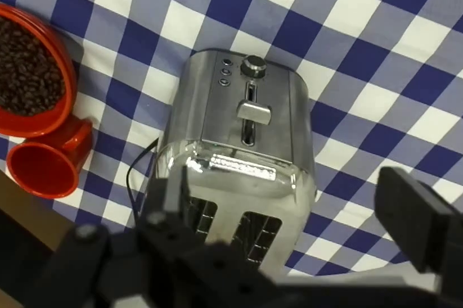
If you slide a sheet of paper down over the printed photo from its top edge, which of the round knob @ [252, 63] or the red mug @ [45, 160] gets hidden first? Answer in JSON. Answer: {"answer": "the round knob"}
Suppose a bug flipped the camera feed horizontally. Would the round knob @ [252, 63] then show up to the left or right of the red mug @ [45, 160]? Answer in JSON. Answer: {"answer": "left"}
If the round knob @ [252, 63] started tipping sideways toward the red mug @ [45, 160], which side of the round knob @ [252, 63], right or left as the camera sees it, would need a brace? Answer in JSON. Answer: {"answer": "left"}
